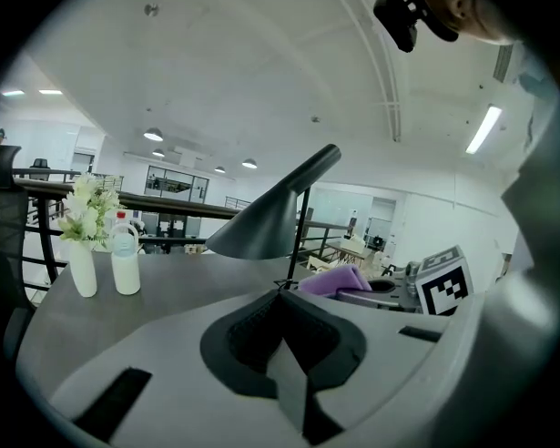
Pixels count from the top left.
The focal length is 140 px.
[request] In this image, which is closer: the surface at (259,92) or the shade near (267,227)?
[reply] The shade near (267,227)
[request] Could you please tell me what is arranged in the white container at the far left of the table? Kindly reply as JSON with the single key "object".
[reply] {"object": "flowers"}
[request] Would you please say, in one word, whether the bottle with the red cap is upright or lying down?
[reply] Upright
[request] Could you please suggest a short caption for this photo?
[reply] Gripper's view of a grey cone on a table
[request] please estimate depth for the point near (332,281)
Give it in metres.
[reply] 0.22 meters
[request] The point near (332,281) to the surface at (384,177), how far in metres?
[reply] 3.69 meters
